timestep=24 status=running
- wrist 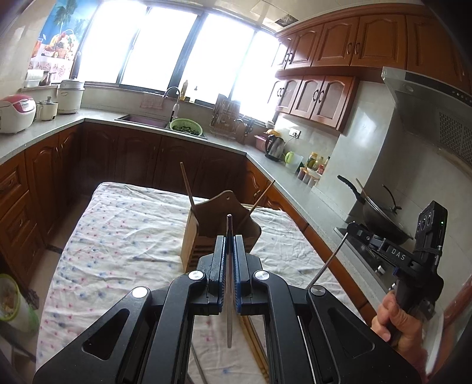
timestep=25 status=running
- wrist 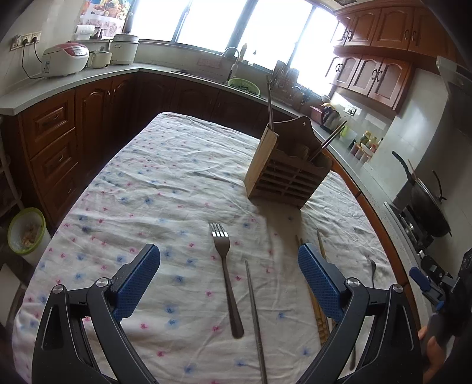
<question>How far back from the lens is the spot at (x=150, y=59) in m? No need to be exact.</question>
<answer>1.47 metres.</answer>
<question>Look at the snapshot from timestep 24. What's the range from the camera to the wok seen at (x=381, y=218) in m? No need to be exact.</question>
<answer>0.55 metres.</answer>
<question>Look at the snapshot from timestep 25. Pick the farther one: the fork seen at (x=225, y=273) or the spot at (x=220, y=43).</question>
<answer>The spot at (x=220, y=43).</answer>
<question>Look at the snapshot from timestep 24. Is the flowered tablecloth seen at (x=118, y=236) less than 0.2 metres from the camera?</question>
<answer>No.</answer>
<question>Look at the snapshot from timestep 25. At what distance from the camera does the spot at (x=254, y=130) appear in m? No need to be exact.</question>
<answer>1.44 metres.</answer>
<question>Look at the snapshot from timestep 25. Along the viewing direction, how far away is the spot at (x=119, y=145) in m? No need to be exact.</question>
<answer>1.39 metres.</answer>
